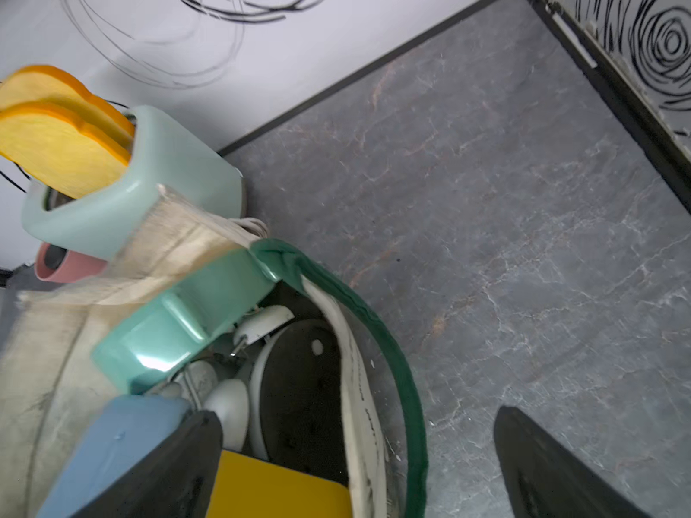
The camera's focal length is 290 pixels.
If you had to point to where the mint clock at 176,326 is, would you point left or right of centre?
Answer: left
Which direction of camera yaw, right or left, would take the canvas bag at 41,341 farther from the middle of the image?
Answer: right
To shove the canvas bag at 41,341 toward the middle of the image, which side of it do you press on, right or left?
Answer: left
